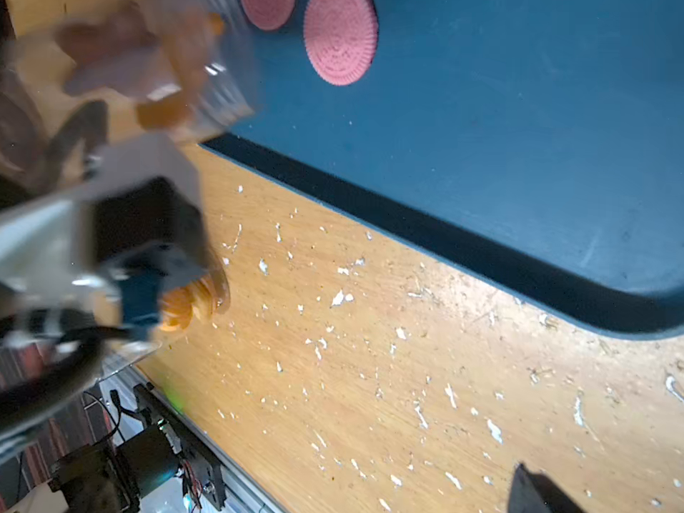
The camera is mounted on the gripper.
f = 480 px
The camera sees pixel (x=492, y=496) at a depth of 25.5 centimetres.
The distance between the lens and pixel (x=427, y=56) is 19.0 centimetres.
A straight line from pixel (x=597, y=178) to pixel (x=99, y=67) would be 18.3 centimetres long.
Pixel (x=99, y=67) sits 17.5 centimetres from the camera.
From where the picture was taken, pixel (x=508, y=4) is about 16.4 centimetres away.
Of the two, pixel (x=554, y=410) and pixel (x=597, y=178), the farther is pixel (x=554, y=410).
